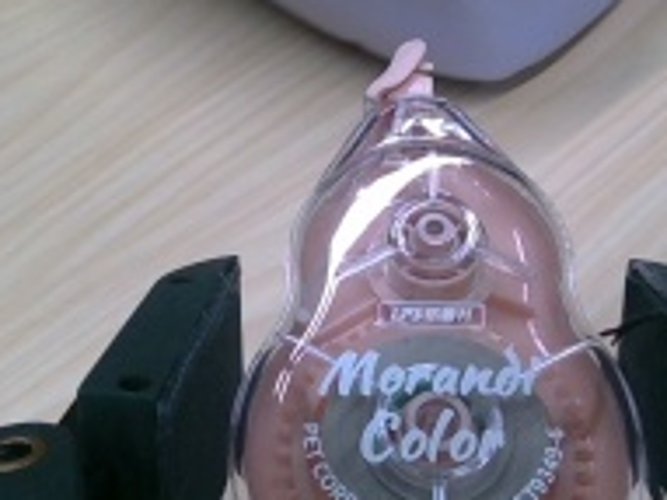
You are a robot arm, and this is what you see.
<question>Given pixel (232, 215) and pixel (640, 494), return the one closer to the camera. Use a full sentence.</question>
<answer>Of pixel (232, 215) and pixel (640, 494), the lower depth value goes to pixel (640, 494).</answer>
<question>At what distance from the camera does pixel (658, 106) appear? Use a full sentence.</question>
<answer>The z-distance from the camera to pixel (658, 106) is 21.2 centimetres.</answer>
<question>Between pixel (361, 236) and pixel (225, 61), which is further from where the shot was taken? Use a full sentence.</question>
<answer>Depth comparison of pixel (225, 61) and pixel (361, 236): the farther is pixel (225, 61).</answer>
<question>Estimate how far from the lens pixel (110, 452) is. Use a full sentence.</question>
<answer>Pixel (110, 452) appears at a camera distance of 6.9 centimetres.</answer>
